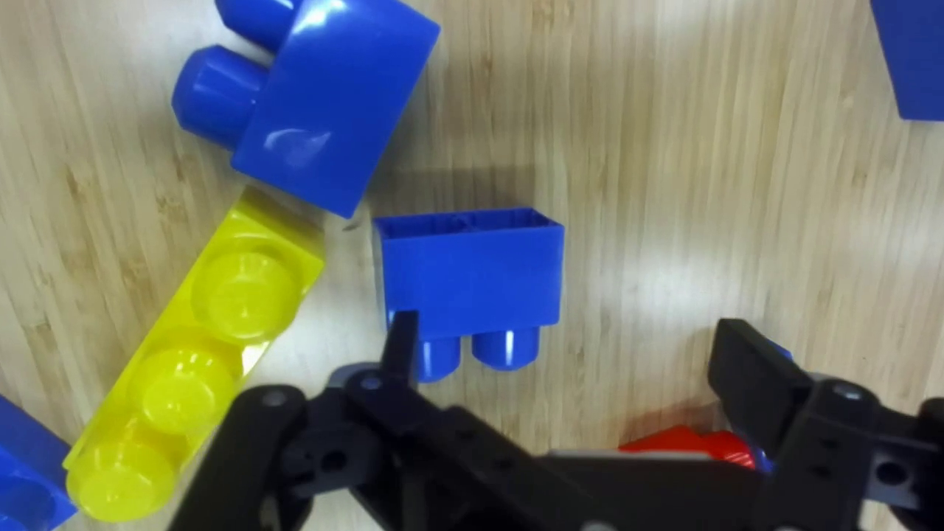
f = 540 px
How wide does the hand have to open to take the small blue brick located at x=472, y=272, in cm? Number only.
6.1
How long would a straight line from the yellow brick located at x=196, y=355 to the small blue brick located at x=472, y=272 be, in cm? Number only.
8.3
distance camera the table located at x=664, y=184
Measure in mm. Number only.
226
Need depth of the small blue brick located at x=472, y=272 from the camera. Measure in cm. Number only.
17.6
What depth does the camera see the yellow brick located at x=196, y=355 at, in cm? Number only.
14.6
